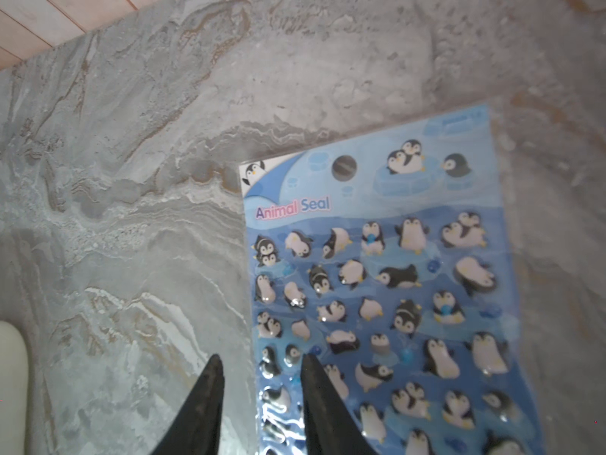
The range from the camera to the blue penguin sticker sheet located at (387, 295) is 10.3 centimeters.
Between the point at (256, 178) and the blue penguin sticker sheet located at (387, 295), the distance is 7.7 centimeters.
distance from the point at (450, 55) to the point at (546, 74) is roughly 2.9 centimeters
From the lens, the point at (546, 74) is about 9.6 centimeters away.
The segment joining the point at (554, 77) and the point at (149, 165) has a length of 19.0 centimeters.
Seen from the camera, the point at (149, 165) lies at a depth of 15.2 centimeters.
